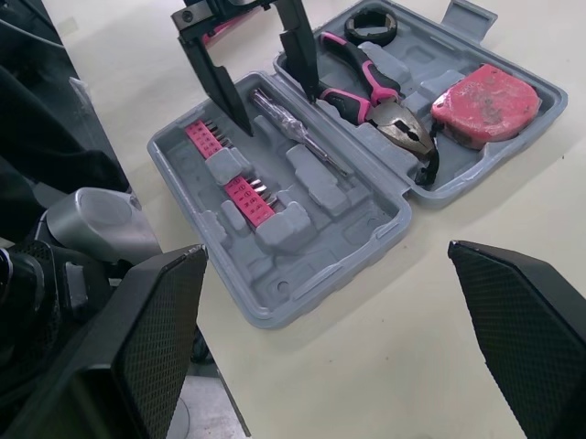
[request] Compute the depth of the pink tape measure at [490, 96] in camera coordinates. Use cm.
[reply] About 24.0 centimetres
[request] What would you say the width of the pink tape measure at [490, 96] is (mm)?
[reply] About 57 millimetres
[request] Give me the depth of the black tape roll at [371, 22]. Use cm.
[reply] About 32.7 centimetres
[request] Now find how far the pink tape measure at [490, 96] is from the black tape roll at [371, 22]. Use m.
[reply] About 0.144 metres
